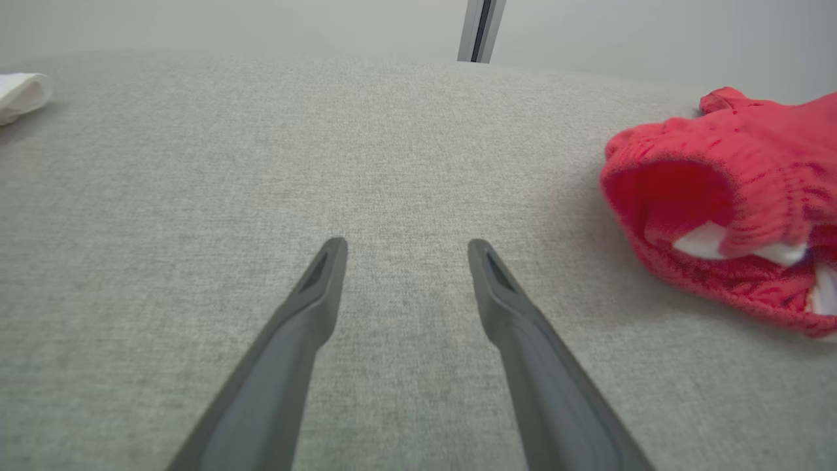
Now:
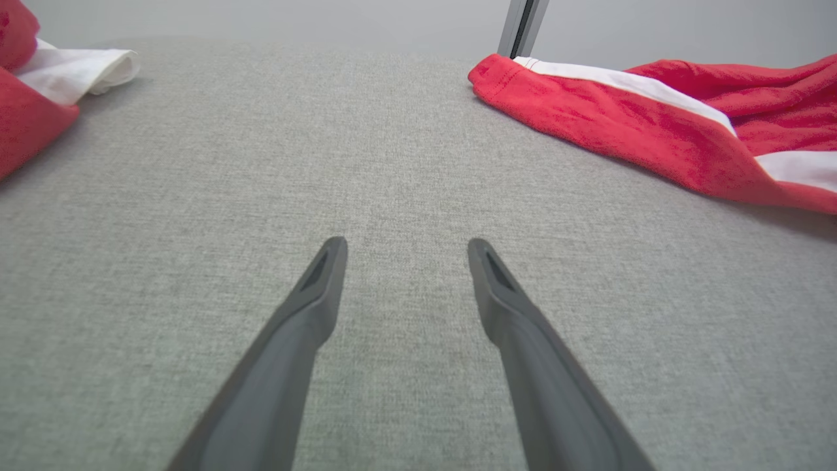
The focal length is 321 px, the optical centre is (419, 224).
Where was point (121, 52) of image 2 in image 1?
[27, 76]
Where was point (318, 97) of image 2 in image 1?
[252, 113]
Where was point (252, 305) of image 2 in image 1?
[150, 373]
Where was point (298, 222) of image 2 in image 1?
[212, 264]
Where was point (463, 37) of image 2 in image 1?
[423, 38]
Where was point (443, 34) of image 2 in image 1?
[402, 36]
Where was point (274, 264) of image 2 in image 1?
[180, 319]
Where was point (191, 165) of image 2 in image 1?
[95, 203]
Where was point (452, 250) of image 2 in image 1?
[389, 285]
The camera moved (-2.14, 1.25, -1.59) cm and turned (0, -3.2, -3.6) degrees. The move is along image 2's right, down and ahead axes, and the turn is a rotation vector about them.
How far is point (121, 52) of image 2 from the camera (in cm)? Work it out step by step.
Same point in image 1: (27, 76)
Lens distortion: too large to triangulate
Depth ≈ 21.0 cm
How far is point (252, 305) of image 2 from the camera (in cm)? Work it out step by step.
Same point in image 1: (150, 373)
Lens distortion: too large to triangulate
Depth ≈ 12.2 cm
